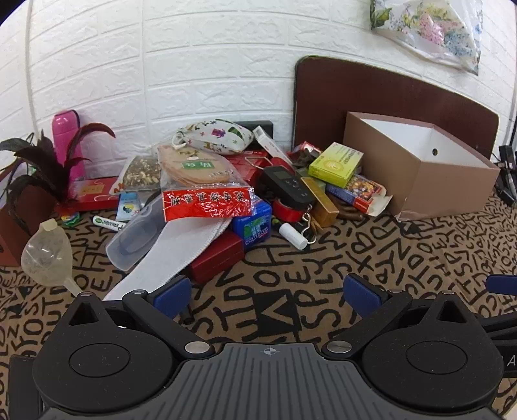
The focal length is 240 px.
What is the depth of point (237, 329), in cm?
22.6
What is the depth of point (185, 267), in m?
0.259
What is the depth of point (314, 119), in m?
0.508
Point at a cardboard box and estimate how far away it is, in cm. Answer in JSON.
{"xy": [433, 175], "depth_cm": 31.8}
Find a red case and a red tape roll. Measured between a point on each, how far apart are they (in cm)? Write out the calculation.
Red case: at (225, 251), depth ≈ 27.6 cm
Red tape roll: at (282, 212), depth ≈ 34.2 cm
Difference in the image plane ≈ 8.5 cm
Depth difference = 34.2 - 27.6 = 6.6 cm
Distance = √(difference in the image plane² + depth difference²) = √(8.5² + 6.6²) = 10.8 cm
